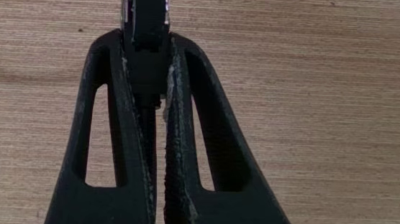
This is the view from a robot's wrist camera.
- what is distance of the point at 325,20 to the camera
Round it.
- 17 centimeters.
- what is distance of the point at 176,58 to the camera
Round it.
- 11 centimeters.
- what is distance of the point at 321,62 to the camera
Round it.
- 17 centimeters.
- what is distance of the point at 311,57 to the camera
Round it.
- 17 centimeters.
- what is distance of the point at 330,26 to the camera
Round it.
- 17 centimeters.
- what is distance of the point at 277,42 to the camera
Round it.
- 16 centimeters.
